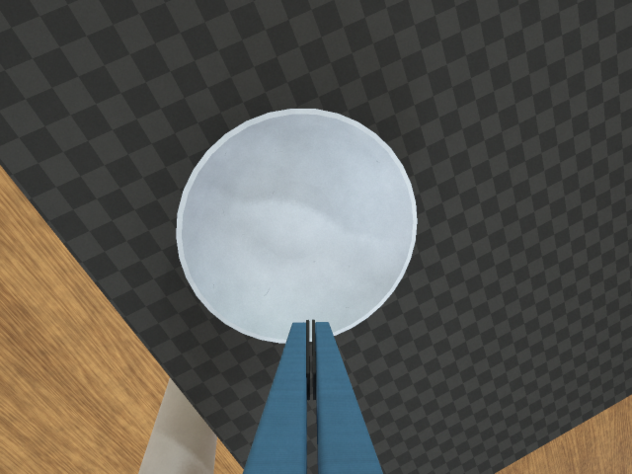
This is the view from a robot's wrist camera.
quick q: the point at (180, 84) under 20 inches from the cam?
Answer: Yes
Tell me the distance between the camera and the point at (229, 471). Measure in inches. Just the number.
Answer: 59.3
Where along the depth axis is the point at (17, 309), counting from the camera? Measure in inches. Just the number.
Answer: 43.3
From the camera, how far is the bowl seen at (296, 223)? Measure in inches. Just the number.
Answer: 9.6
